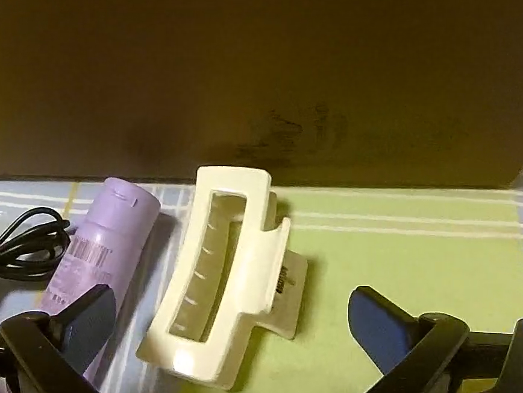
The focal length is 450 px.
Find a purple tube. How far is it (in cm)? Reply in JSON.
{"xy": [106, 245], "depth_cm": 17.6}
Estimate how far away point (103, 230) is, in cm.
17.8
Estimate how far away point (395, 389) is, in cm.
6.5
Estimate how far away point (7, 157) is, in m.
0.21
